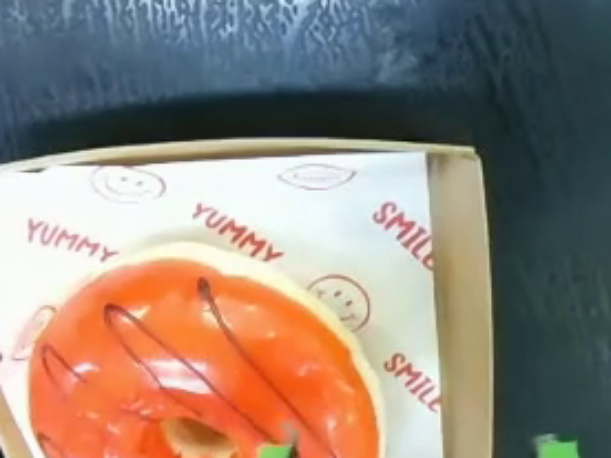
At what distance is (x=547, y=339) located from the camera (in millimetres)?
210

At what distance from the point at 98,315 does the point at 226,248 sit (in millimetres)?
35

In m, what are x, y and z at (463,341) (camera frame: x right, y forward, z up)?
(0.037, 0.187, -0.027)

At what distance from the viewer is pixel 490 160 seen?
192 mm

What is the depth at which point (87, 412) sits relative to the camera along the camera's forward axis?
0.194 metres

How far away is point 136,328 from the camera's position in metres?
0.184

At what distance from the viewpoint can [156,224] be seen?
0.183 meters

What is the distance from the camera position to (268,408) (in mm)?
187

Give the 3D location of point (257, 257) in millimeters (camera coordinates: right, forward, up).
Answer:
(-11, 185, -7)

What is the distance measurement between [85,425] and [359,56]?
0.373 feet

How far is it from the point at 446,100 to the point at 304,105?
0.034 metres

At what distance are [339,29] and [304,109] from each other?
0.021 m

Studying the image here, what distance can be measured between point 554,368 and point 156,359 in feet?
0.355

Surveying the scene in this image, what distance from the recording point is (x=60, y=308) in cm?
19.3

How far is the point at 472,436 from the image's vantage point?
197 millimetres

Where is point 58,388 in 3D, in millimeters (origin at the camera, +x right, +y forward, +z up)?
(-63, 194, -39)

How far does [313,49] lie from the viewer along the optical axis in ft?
0.615

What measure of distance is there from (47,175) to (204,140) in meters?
0.041
